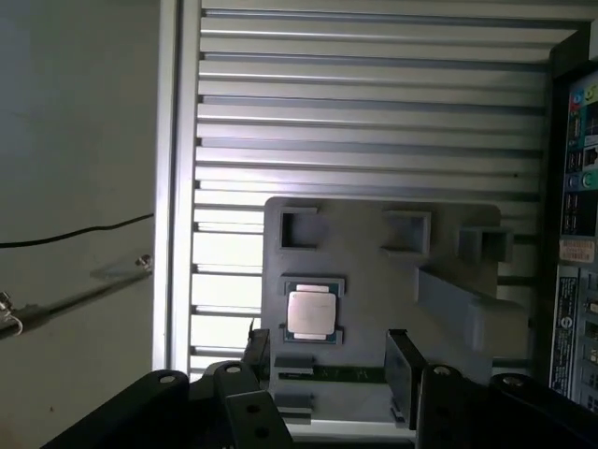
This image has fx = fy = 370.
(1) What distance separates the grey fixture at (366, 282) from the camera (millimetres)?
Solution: Roughly 340mm from the viewpoint.
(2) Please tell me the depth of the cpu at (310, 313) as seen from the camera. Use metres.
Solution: Approximately 0.328m.
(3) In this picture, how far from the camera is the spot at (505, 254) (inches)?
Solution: It's about 11.8in away.
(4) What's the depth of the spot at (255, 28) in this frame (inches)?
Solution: It's roughly 13.4in from the lens.
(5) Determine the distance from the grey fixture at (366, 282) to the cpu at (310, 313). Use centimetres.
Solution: Roughly 6.0cm.
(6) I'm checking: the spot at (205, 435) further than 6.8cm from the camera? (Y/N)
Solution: Y
